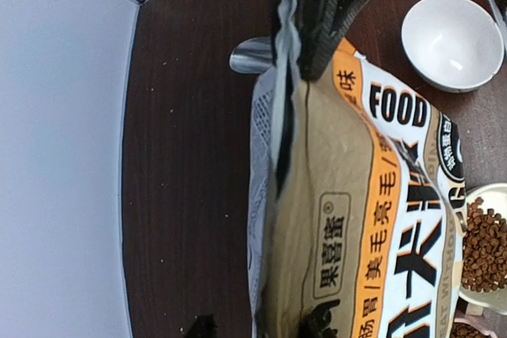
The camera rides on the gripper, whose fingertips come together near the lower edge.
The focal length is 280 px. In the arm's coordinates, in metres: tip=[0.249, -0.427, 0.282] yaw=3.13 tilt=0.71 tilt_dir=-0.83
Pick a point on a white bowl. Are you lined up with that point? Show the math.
White bowl: at (451, 39)
Going straight down, the gripper lands at: (370, 240)
Offset right in the image ≈ 0.125 m
Offset up in the image ≈ 0.239 m
Image right, in the arm's axes = (cos(yaw), sin(yaw)) = (cos(3.13), sin(3.13)) = (-1.000, 0.012)
Image up, in the arm's axes = (-sin(yaw), cos(yaw)) = (-0.012, -1.000)
Move = offset right × image right + offset up × image up = 0.125 × (-1.000, 0.012) + 0.239 × (-0.012, -1.000) = (-0.128, -0.237) m
Target = tip + move = (0.249, -0.427) + (-0.128, -0.237) = (0.121, -0.664) m
Distance to move = √((-0.128)² + (-0.237)²) = 0.269 m
Lined up (within 0.02 m)? 0.269 ≥ 0.02, so no
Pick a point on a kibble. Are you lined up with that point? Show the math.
Kibble: at (490, 243)
Going straight down, the gripper lands at: (370, 240)
Offset right in the image ≈ 0.139 m
Offset up in the image ≈ 0.002 m
Image right, in the arm's axes = (cos(yaw), sin(yaw)) = (cos(3.13), sin(3.13)) = (-1.000, 0.012)
Image up, in the arm's axes = (-sin(yaw), cos(yaw)) = (-0.012, -1.000)
Move = offset right × image right + offset up × image up = 0.139 × (-1.000, 0.012) + 0.002 × (-0.012, -1.000) = (-0.139, 0.000) m
Target = tip + move = (0.249, -0.427) + (-0.139, 0.000) = (0.110, -0.427) m
Distance to move = √((-0.139)² + 0.000²) = 0.139 m
Lined up (within 0.02 m)? 0.139 ≥ 0.02, so no
